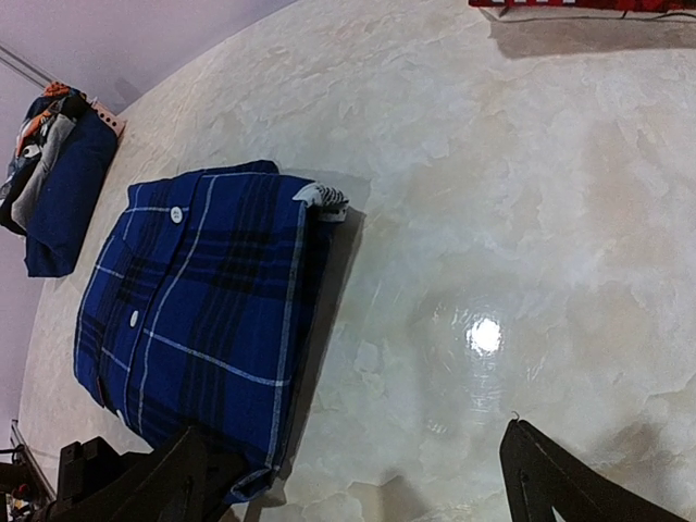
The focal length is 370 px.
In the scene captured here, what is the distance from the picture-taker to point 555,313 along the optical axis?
0.15 m

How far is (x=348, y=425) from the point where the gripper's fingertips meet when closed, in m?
0.10

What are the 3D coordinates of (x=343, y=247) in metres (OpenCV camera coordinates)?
(-0.004, -0.007, 0.226)

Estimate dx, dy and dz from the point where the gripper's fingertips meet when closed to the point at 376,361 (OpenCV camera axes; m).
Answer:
(0.013, 0.000, 0.096)

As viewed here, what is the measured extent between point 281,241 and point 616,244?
17.5 cm

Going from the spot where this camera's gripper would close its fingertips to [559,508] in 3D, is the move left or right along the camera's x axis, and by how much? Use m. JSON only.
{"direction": "right", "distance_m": 0.045}

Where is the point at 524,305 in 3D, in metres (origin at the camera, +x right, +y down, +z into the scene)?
(0.082, 0.021, 0.161)

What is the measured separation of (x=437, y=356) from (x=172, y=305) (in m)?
0.17

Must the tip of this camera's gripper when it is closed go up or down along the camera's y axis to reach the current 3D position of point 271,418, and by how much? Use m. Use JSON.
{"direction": "down", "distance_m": 0.030}

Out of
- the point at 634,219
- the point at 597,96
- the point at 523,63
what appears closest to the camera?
the point at 634,219

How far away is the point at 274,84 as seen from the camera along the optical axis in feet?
1.13

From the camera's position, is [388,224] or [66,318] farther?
[66,318]

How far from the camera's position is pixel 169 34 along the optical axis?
1.632 ft

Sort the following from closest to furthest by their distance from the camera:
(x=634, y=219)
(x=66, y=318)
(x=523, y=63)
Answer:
(x=634, y=219) → (x=523, y=63) → (x=66, y=318)

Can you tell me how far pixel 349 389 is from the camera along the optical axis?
19.1 cm

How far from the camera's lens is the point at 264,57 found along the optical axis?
0.38m

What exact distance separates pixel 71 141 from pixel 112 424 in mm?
480

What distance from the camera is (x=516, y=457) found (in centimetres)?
8.4

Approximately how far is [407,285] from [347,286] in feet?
0.12

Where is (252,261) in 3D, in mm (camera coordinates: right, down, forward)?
(-57, 1, 212)

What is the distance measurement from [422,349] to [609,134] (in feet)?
0.52

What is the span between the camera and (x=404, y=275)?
7.82 inches

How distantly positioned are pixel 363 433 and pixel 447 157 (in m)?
0.16

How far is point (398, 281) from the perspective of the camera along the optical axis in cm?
19.9

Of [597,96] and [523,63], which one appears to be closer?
[597,96]

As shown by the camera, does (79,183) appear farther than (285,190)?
Yes

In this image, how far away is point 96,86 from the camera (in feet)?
2.05
